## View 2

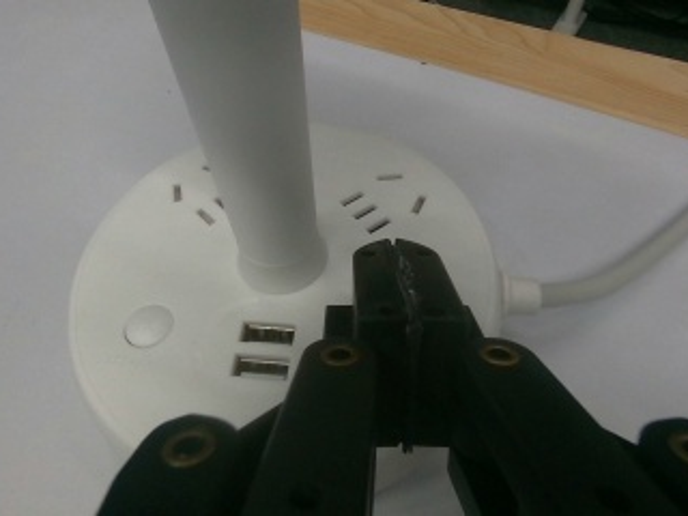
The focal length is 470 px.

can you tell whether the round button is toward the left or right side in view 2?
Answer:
left
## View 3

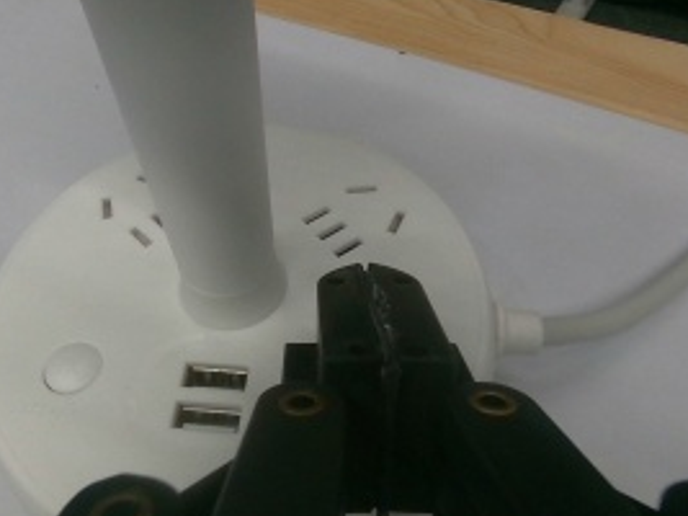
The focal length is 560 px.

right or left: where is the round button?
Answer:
left
